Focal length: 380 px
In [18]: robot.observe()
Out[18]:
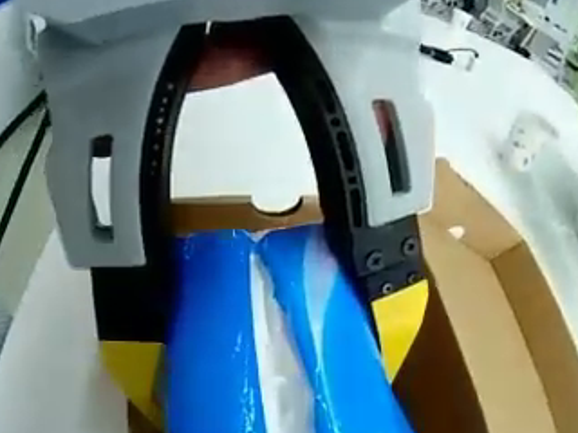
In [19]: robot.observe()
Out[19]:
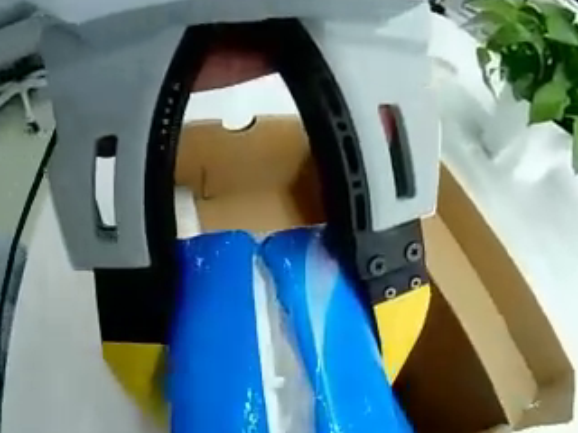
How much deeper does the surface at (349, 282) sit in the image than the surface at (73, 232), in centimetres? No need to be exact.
2 centimeters
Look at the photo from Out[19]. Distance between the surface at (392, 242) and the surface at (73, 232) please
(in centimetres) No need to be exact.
9 centimeters
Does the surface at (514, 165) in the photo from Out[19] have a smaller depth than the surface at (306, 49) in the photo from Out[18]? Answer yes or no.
no
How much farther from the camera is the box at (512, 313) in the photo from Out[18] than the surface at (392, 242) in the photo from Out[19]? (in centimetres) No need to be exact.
16 centimeters
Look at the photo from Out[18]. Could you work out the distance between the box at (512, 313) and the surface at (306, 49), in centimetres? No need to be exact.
28 centimeters
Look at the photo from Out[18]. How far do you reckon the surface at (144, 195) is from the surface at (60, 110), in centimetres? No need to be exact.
3 centimeters
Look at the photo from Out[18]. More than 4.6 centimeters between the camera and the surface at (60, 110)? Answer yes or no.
yes
